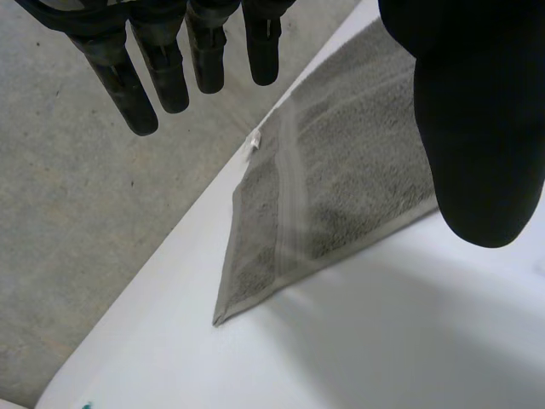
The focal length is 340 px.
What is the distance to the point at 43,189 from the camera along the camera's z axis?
48.9 centimetres

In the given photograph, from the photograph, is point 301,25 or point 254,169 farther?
point 301,25

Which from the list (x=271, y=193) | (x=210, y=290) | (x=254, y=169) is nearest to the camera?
(x=210, y=290)

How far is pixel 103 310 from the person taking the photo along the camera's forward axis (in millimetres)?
545

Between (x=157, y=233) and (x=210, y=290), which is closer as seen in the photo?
(x=210, y=290)

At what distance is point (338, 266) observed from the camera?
8.78 inches

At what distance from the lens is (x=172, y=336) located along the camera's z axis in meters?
0.324

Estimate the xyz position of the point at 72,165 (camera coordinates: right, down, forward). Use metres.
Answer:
(-0.304, -0.063, 0.503)

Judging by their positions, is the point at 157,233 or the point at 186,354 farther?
the point at 157,233

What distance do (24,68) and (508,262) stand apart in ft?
1.947

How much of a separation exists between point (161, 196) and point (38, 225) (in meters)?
0.181

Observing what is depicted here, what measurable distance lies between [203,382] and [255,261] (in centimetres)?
10.6

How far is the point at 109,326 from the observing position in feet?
1.586

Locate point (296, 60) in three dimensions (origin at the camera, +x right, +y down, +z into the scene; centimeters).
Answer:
(4.6, -29.0, 66.0)

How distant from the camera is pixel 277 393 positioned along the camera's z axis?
19.2 centimetres

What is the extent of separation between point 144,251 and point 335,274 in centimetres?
43.3

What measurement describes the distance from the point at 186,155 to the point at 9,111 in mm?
251

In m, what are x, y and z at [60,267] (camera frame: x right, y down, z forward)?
(-0.328, 0.092, 0.510)

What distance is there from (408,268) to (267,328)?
0.348ft

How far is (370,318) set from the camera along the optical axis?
179 mm

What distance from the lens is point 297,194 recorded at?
32.8 centimetres

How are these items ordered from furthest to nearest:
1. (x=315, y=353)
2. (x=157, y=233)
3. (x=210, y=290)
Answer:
(x=157, y=233)
(x=210, y=290)
(x=315, y=353)

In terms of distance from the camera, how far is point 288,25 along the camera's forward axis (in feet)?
2.113
